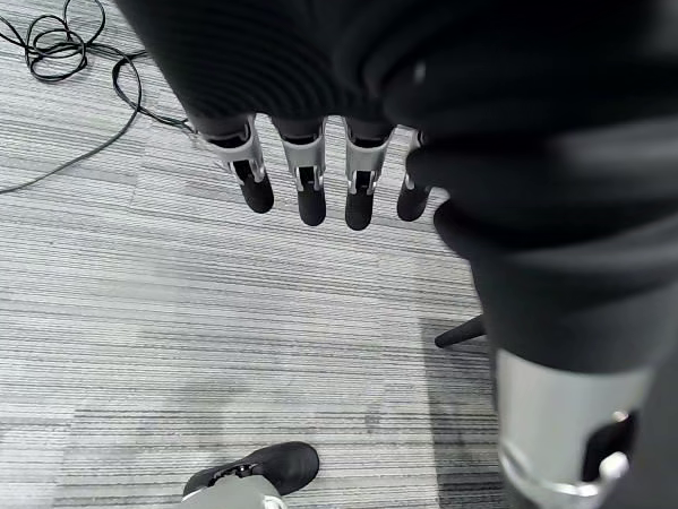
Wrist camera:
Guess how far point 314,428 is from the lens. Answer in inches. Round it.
20in or so.
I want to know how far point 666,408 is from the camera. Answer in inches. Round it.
10in.
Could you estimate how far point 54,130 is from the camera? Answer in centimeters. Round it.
I'd say 60cm.
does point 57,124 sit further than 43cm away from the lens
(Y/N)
Y
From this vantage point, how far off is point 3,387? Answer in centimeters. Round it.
That's 44cm.
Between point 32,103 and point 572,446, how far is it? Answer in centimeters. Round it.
It's about 85cm.
